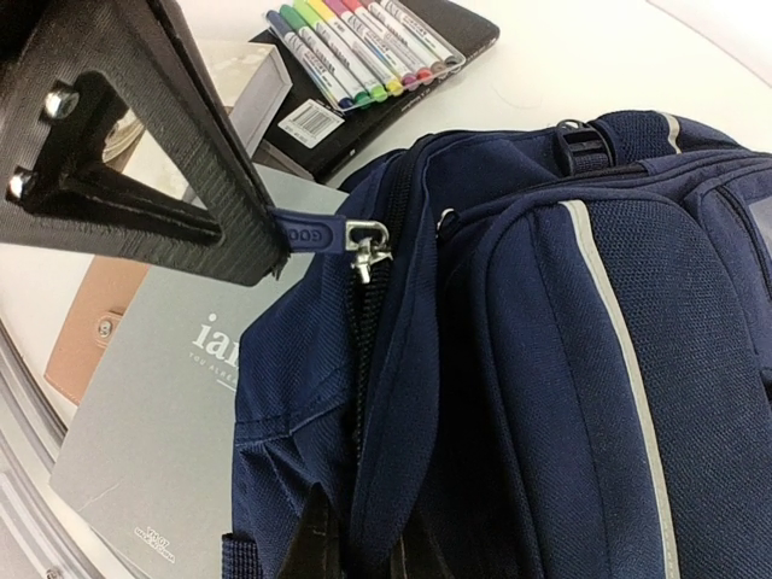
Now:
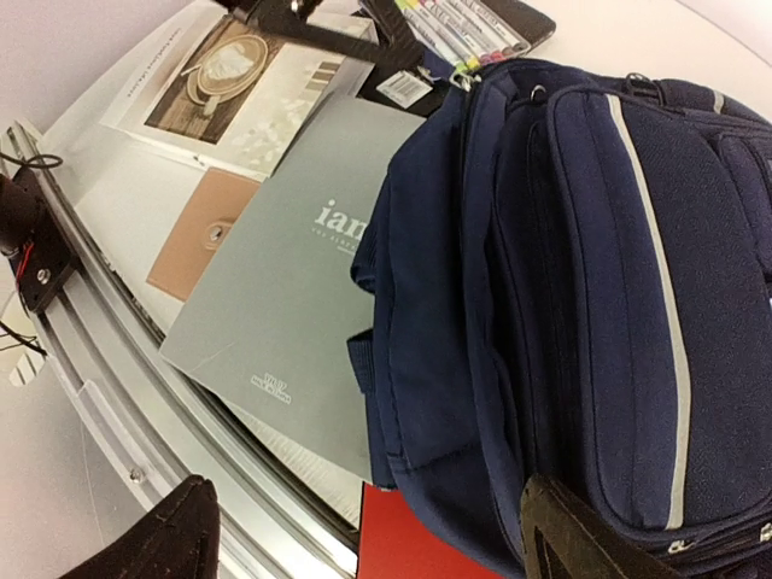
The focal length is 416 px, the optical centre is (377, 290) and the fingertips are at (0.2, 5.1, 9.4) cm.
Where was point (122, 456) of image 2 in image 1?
[38, 554]
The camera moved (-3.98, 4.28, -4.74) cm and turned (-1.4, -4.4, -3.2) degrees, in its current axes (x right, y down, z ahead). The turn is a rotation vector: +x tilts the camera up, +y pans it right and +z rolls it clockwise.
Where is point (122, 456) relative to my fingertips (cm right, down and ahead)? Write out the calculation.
Same point in image 1: (38, 554)
Lens distortion: too large to triangulate
Depth ≈ 24.4 cm
Right of the camera ≈ -18.3 cm
Down from the camera ≈ 11.9 cm
From the fingertips = (right, down, depth) - fingertips = (-18.3, 11.9, 24.4) - (0.2, 5.1, 9.4) = (-18.5, 6.8, 15.0) cm
Between the fingers? no
